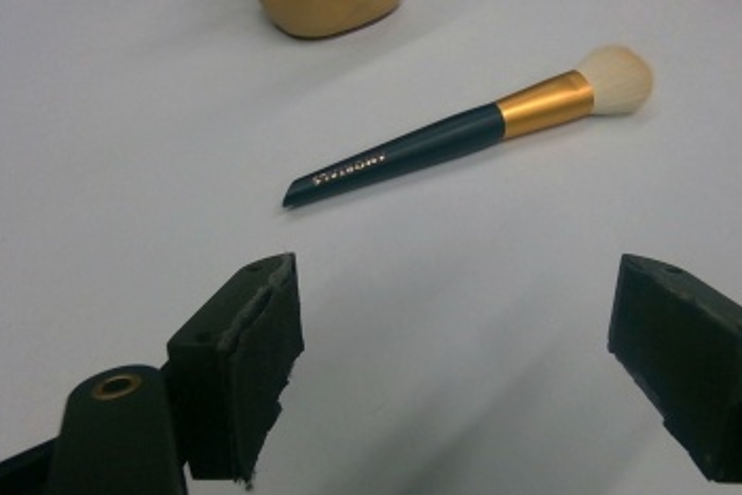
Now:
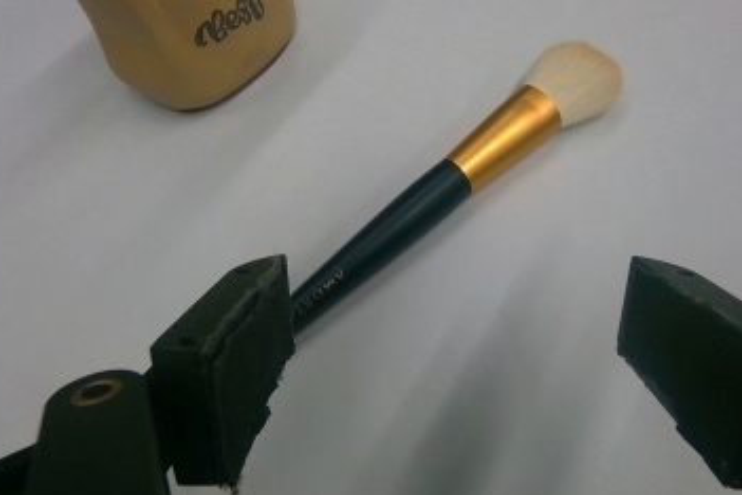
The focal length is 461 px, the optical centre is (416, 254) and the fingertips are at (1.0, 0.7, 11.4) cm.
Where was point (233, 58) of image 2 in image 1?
[347, 2]
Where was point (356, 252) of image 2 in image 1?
[400, 146]
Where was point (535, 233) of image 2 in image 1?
[549, 183]
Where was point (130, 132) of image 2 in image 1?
[245, 44]
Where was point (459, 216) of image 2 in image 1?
[490, 157]
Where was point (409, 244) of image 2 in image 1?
[442, 156]
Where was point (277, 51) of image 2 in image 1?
[383, 14]
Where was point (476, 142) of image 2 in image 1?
[520, 98]
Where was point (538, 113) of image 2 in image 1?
[576, 91]
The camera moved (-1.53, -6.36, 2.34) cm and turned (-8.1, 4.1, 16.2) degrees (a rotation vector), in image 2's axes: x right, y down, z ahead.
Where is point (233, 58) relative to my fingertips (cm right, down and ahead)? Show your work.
Match in image 1: (347, 2)
Lens distortion: small
Without the rotation = (347, 2) rotated by (8.1, -4.1, -16.2) degrees = (220, -57)
Disparity in y = -57 - 58 = -115 px
Pixels from centre = -57 - 254 = -311 px
Depth = (focal length * move down - pixels from centre * move ahead) / disparity = (461 * (-6.36) - (-311) * 2.34) / (-115) = (-2931.96 - (-727.74)) / (-115) = -2204.22 / (-115) = 19.2 cm
Right of the camera = (x - centre x) * depth / focal length = (233 - 416) * 19.2 / 461 = -7.6 cm
Down from the camera = (y - centre y) * depth / focal length = (58 - 254) * 19.2 / 461 = -8.2 cm
Offset = (right, down, depth) - fingertips = (-7.6, -8.2, 19.2) - (1.0, 0.7, 11.4) = (-8.6, -8.9, 7.8) cm
Would closing now pinch that exact spot? no
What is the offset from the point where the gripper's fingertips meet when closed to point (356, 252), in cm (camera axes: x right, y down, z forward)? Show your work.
Match in image 1: (400, 146)
Lens distortion: small
Without the rotation = (400, 146) rotated by (8.1, -4.1, -16.2) degrees = (325, 88)
Disparity in y = 88 - 252 = -164 px
Pixels from centre = 88 - 254 = -166 px
Depth = (focal length * move down - pixels from centre * move ahead) / disparity = (461 * (-6.36) - (-166) * 2.34) / (-164) = (-2931.96 - (-388.44)) / (-164) = -2543.52 / (-164) = 15.5 cm
Right of the camera = (x - centre x) * depth / focal length = (356 - 416) * 15.5 / 461 = -2.0 cm
Down from the camera = (y - centre y) * depth / focal length = (252 - 254) * 15.5 / 461 = -0.1 cm
Offset = (right, down, depth) - fingertips = (-2.0, -0.1, 15.5) - (1.0, 0.7, 11.4) = (-3.0, -0.8, 4.1) cm
Would closing now pinch that exact spot? no
